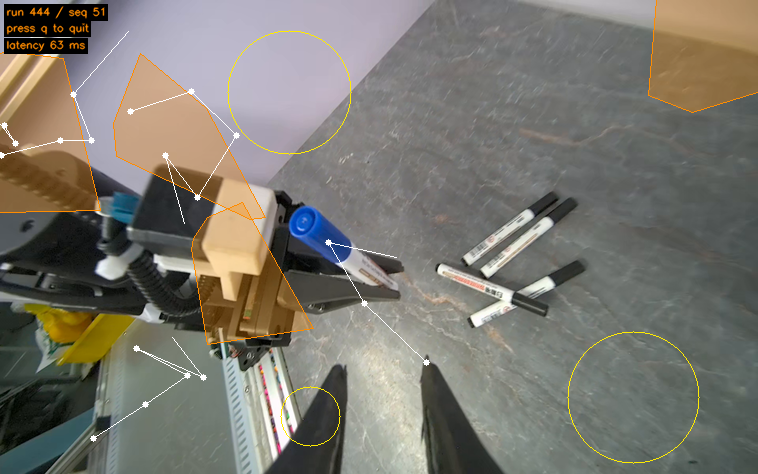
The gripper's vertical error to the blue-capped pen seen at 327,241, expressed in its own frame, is 0.030 m up.
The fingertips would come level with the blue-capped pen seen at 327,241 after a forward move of 0.040 m.
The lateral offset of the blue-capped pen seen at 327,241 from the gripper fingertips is 0.023 m left.
